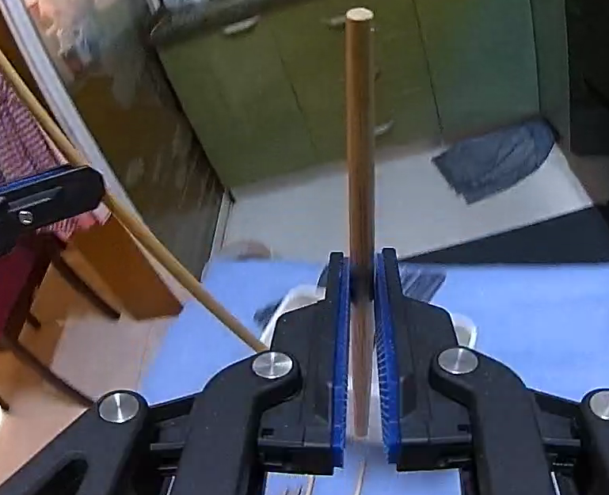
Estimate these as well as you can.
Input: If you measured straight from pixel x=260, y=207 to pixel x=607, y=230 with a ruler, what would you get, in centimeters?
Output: Straight line: 130.2 cm.
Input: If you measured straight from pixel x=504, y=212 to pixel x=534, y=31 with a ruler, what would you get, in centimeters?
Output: Straight line: 65.0 cm.
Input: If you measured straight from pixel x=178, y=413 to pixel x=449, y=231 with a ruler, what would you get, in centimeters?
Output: Straight line: 156.7 cm.
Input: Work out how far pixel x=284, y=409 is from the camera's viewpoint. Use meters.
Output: About 0.080 m from the camera.
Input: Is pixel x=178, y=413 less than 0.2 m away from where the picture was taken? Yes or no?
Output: yes
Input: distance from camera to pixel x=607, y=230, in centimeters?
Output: Looks like 129.5 cm.
